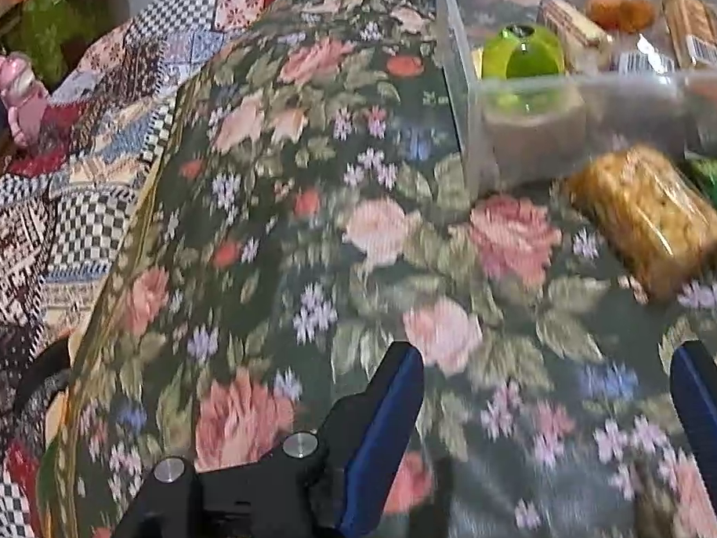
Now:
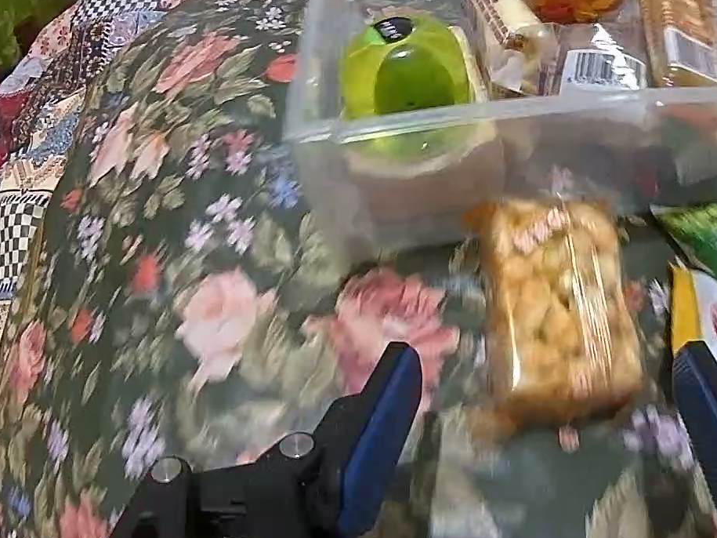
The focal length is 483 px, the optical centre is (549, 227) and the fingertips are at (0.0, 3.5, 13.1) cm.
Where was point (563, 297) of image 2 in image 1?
[660, 199]
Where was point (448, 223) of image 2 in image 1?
[545, 165]
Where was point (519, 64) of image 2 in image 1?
[595, 58]
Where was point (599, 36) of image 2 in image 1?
[641, 43]
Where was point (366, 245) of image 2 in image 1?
[492, 177]
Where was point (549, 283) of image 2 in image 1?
[650, 192]
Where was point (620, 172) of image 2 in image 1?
[659, 135]
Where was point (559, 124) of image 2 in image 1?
[620, 97]
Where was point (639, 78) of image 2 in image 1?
[670, 69]
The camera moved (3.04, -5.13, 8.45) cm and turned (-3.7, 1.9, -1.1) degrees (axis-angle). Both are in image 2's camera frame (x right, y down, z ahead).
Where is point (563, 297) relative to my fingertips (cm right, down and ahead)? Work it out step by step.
Match in image 1: (660, 199)
Lens distortion: small
Corrected for the turn = (660, 199) rotated by (3.7, -1.9, 1.1) degrees = (645, 170)
Shift in y = 170 - 297 = -127 px
Pixels from centre = 170 - 227 = -57 px
Depth = (focal length × move down - pixels from centre × move ahead) / shift = (483 × (-5.13) - (-57) × 8.45) / (-127) = (-2477.79 - (-481.65)) / (-127) = -1996.14 / (-127) = 15.7 cm
Right of the camera = (x - centre x) × depth / focal length = (563 - 549) × 15.7 / 483 = 0.5 cm
Down from the camera = (y - centre y) × depth / focal length = (297 - 227) × 15.7 / 483 = 2.3 cm
From the fingertips = (right, down, depth) - fingertips = (0.5, 2.3, 15.7) - (0.0, 3.5, 13.1) = (0.5, -1.2, 2.6) cm
If I closed now, would that point be between the fingertips? no
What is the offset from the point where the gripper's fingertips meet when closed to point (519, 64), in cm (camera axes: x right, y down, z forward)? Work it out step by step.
Match in image 1: (595, 58)
Lens distortion: too large to triangulate
Depth ≈ 17.2 cm
Right of the camera ≈ -1.1 cm
Down from the camera ≈ -6.0 cm
From the fingertips = (right, down, depth) - fingertips = (-1.1, -6.0, 17.2) - (0.0, 3.5, 13.1) = (-1.1, -9.5, 4.1) cm
If I closed now, would that point be between the fingertips? no
